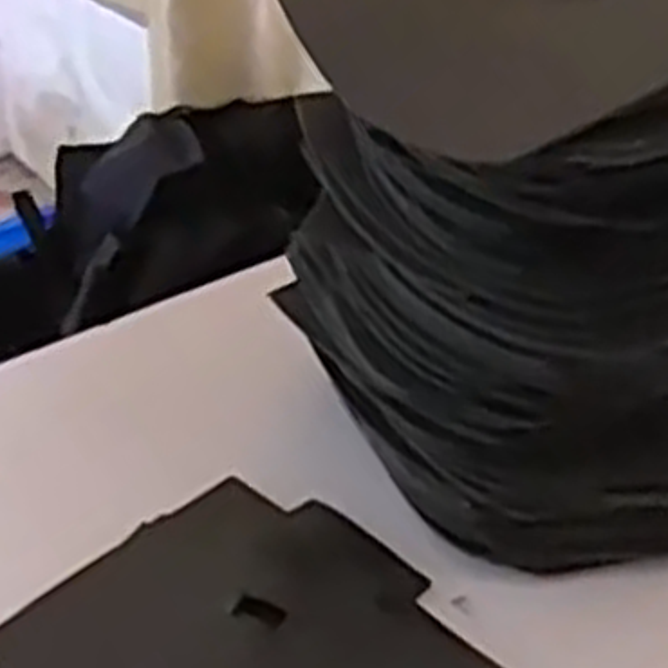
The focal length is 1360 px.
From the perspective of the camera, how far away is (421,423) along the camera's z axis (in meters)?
0.740

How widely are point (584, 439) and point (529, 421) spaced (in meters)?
0.032

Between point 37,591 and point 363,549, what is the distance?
0.580ft

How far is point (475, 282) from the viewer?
69.8cm

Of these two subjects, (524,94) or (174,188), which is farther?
(174,188)

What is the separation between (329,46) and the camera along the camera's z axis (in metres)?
0.695

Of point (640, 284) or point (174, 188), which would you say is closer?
point (640, 284)

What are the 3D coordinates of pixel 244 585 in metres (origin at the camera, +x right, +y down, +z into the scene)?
(-0.046, 0.130, 0.715)

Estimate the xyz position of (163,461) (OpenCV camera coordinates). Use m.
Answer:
(-0.102, 0.075, 0.815)

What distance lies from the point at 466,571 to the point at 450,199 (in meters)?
0.203

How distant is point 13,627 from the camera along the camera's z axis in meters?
0.715

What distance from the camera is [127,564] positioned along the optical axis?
0.743 meters

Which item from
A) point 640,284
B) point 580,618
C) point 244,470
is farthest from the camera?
point 244,470

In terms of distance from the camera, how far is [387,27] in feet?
2.260

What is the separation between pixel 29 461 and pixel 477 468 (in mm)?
288

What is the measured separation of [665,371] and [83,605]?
1.059ft

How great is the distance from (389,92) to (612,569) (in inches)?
11.54

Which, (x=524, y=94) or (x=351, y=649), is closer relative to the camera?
(x=524, y=94)

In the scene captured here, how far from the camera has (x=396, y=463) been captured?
30.48 inches

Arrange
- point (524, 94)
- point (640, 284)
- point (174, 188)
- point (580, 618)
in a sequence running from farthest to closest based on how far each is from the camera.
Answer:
point (174, 188) → point (580, 618) → point (640, 284) → point (524, 94)

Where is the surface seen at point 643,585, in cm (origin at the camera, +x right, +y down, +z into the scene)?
(16.6, 13.5, 74.8)

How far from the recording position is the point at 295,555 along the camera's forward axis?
29.20 inches

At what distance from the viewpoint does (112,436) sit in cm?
85.6
